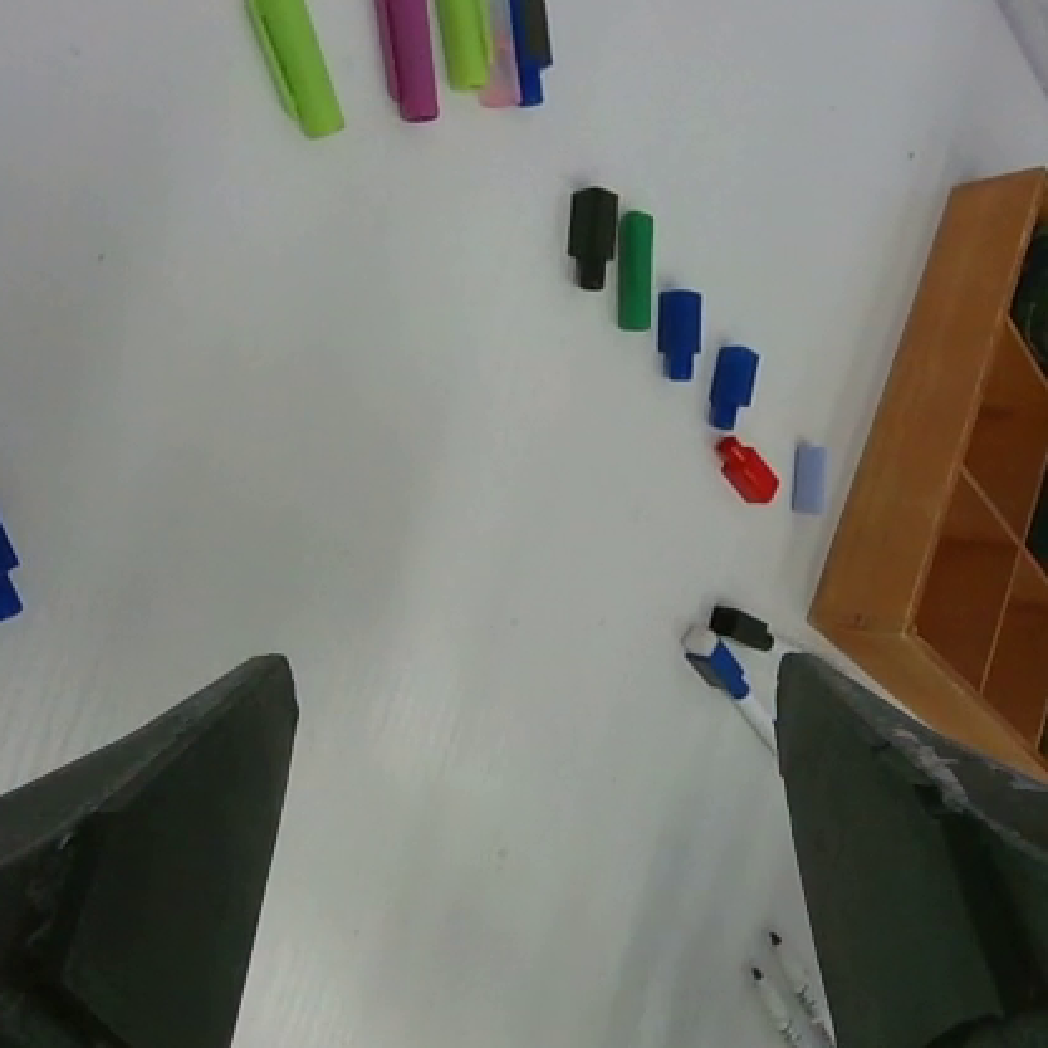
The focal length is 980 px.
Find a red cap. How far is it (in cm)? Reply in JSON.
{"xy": [745, 466], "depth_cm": 40.3}
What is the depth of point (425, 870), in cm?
31.9
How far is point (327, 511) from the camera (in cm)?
28.6
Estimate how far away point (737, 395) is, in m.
0.395
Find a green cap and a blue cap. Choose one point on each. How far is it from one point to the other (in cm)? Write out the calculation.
Green cap: at (639, 222), depth ≈ 35.3 cm
Blue cap: at (740, 360), depth ≈ 39.5 cm
Gap in the image plane ≈ 6.1 cm
Depth gap = 39.5 − 35.3 = 4.2 cm
Straight-line distance = √(gap in the image plane² + depth gap²) = √(6.1² + 4.2²) = 7.4 cm
